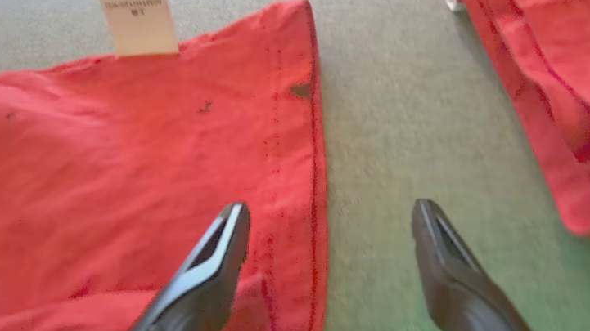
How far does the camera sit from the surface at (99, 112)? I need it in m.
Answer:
0.161 m
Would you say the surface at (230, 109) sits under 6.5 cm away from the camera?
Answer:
No
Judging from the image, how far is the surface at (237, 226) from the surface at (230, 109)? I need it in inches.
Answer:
2.5 in
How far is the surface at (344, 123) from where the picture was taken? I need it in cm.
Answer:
14.6 cm
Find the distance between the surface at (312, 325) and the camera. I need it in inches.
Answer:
4.2 in
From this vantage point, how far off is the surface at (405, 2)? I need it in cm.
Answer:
18.7 cm
